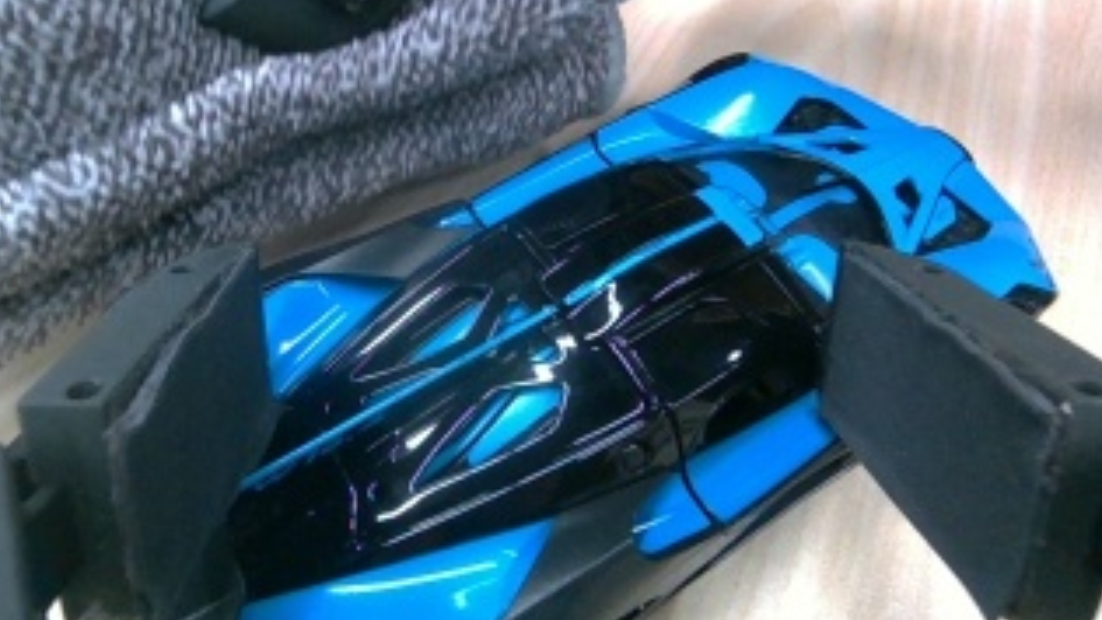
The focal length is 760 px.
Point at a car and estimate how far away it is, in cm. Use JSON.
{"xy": [540, 352], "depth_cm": 9.4}
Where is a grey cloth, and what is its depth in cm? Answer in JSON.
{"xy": [5, 134], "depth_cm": 9.9}
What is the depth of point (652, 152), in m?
0.125
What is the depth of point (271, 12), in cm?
10.7
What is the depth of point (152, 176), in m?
0.108
